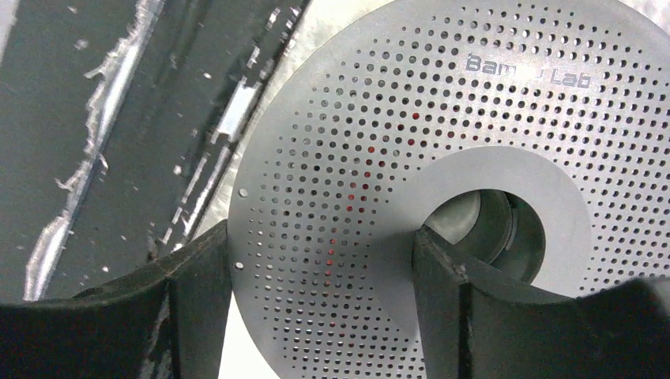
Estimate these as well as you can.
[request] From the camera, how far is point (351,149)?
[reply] I'd say 4.7in.
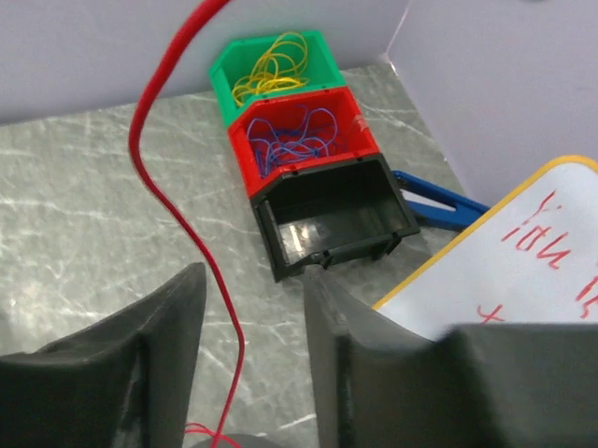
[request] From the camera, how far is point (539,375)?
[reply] I'd say 1.3in.
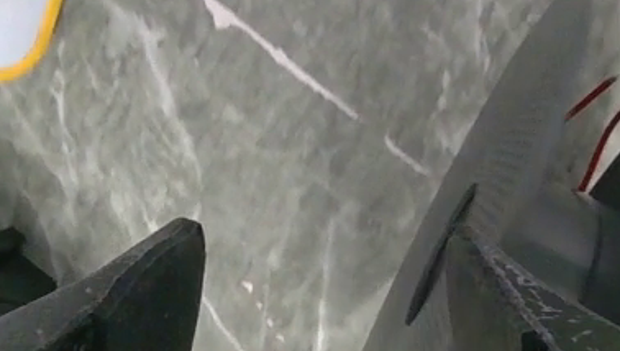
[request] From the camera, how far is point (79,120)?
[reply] I'd say 14.5in.
